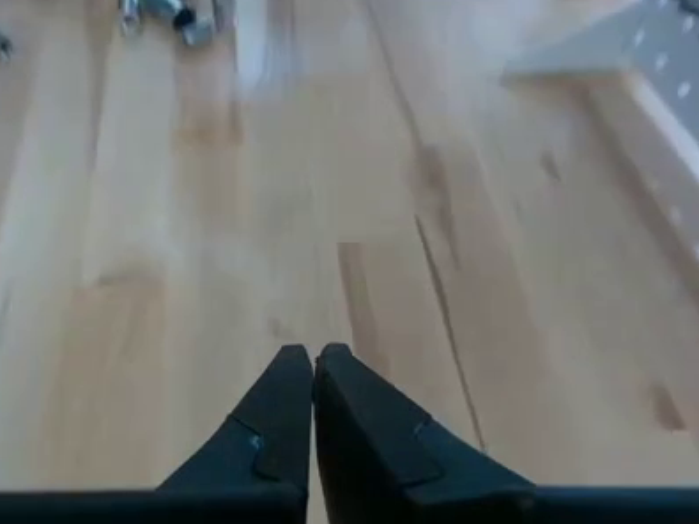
farther from camera (pixel (x=225, y=310) vs pixel (x=349, y=498)): pixel (x=225, y=310)
range to pixel (x=358, y=266): 29.2 cm
depth to pixel (x=393, y=358): 26.5 cm
pixel (x=698, y=50) to pixel (x=349, y=498) dist: 34.2 cm
distance between pixel (x=225, y=310) and pixel (x=29, y=43): 26.6 cm
farther one between pixel (x=29, y=43) and pixel (x=698, y=50): pixel (x=29, y=43)
